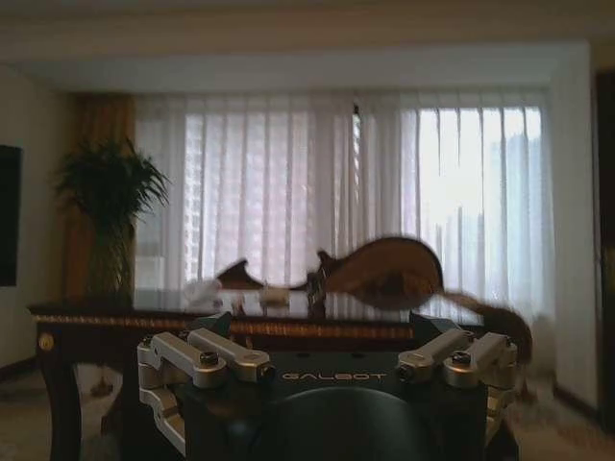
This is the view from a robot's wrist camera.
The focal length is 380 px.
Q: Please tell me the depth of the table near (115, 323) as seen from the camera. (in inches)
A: About 38.2 inches.
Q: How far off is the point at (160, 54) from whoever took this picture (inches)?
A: About 96.0 inches.
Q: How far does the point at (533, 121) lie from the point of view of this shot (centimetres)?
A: About 307.3 centimetres.
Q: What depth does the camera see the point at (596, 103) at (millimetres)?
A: About 2078 millimetres.
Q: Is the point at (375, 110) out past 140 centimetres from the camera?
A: Yep.
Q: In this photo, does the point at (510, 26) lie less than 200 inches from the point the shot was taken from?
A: Yep.
